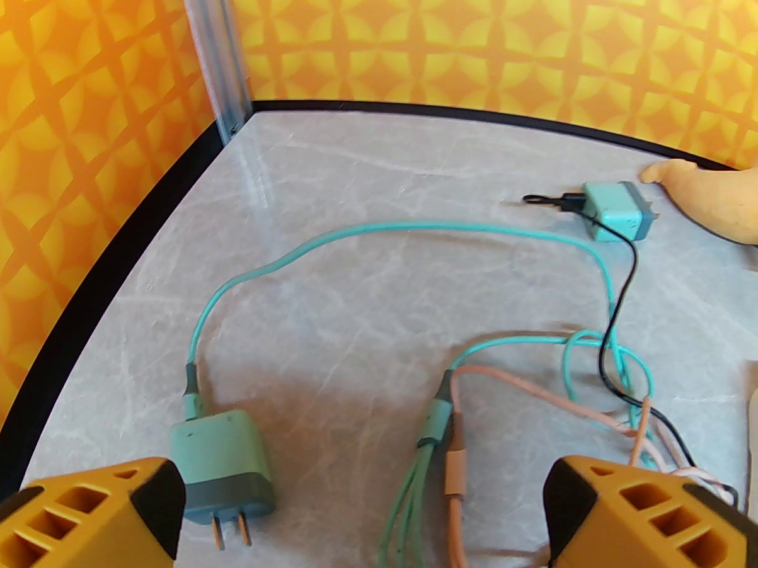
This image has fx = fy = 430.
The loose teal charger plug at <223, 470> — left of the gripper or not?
yes
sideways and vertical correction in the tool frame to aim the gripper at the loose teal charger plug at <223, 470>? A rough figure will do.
5 cm left and 6 cm down.
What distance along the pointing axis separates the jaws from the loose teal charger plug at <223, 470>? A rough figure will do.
4 cm forward.
